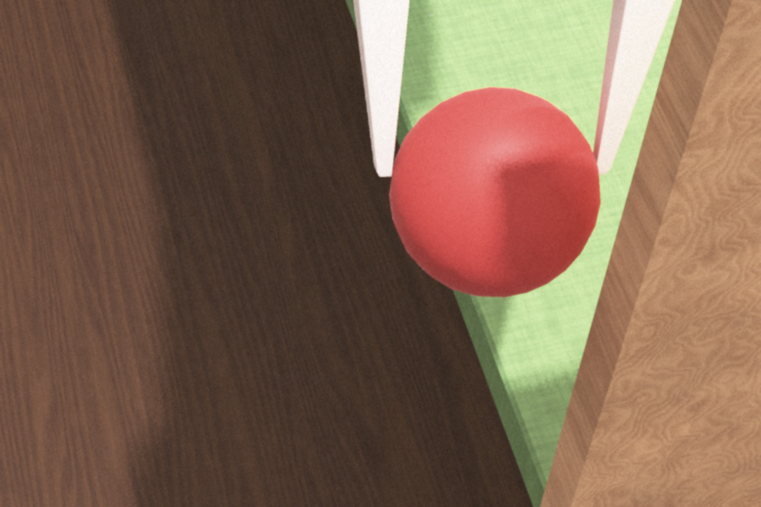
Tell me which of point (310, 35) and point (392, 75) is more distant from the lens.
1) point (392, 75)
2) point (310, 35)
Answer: 2
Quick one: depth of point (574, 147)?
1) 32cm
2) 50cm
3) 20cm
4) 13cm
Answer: 2
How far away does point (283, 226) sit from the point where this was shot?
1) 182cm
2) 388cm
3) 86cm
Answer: 1
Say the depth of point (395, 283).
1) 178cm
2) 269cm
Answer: 1
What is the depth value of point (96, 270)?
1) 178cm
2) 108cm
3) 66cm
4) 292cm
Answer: 1
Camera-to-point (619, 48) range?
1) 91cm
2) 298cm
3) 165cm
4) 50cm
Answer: 4
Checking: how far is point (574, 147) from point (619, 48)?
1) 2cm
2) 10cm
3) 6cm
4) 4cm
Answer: 4
